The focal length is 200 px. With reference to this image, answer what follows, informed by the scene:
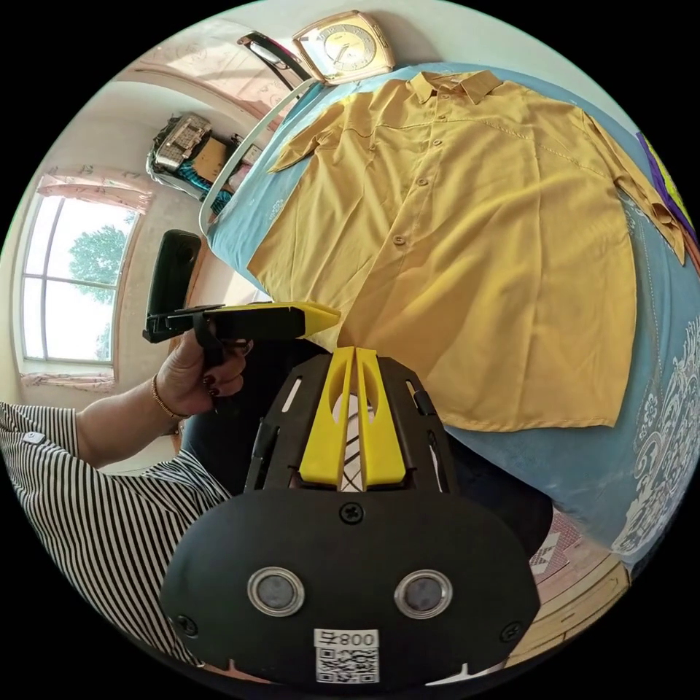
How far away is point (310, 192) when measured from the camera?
0.295m

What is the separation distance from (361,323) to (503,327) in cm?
14.6

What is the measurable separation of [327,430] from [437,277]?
186 mm

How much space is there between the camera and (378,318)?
0.712 ft

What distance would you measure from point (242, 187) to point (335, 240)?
1.742 feet

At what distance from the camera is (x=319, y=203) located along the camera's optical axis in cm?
27.4

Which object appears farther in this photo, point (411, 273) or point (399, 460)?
point (411, 273)

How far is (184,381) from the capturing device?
0.488 ft

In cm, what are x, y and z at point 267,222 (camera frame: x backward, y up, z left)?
(-36.1, 28.2, 17.3)

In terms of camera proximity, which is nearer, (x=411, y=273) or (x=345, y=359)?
(x=345, y=359)

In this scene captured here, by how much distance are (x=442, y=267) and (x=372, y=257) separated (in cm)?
8.2

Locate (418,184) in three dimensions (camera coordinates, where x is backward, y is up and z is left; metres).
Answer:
(-0.200, 0.220, -0.090)

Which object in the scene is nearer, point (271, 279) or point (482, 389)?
point (482, 389)

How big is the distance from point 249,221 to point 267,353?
357 millimetres

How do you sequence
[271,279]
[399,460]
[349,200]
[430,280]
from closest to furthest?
[399,460] < [430,280] < [349,200] < [271,279]

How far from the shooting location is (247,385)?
0.945ft

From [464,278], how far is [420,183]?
0.150 m

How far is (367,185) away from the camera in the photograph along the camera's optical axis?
0.766ft

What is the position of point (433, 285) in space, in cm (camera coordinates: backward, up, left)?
(-18.9, 7.0, -8.5)

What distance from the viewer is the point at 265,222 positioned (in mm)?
367

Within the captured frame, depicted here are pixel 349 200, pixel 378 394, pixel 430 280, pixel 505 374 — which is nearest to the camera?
pixel 378 394

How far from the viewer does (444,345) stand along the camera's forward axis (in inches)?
7.03

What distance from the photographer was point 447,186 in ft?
0.590
